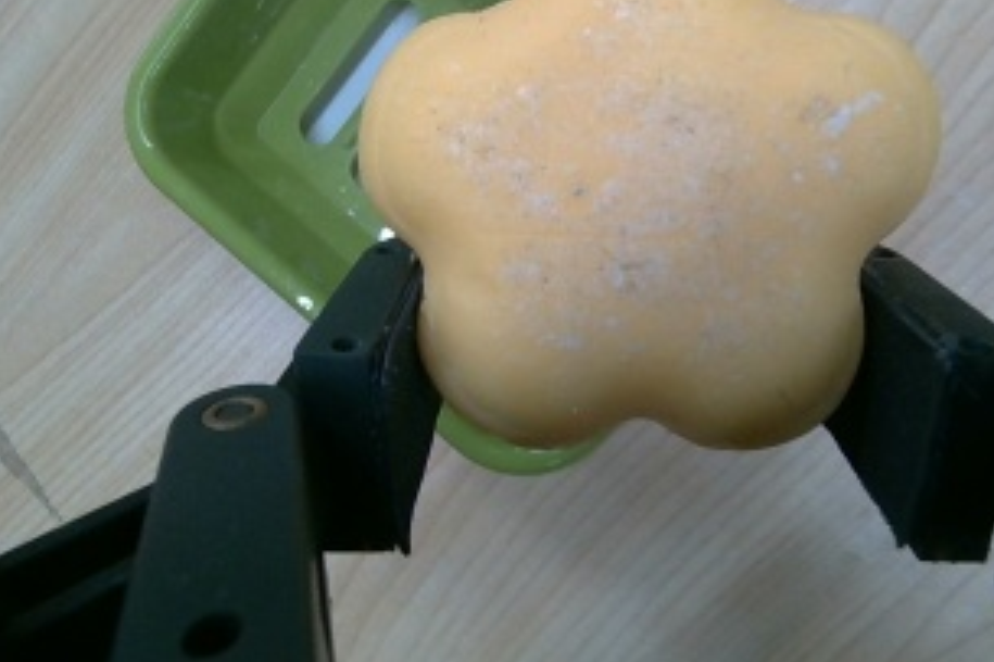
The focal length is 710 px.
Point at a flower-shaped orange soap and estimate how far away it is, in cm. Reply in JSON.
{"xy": [653, 135], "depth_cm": 7.0}
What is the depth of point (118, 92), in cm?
19.3
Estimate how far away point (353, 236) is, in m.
0.169
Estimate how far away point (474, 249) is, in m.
0.074
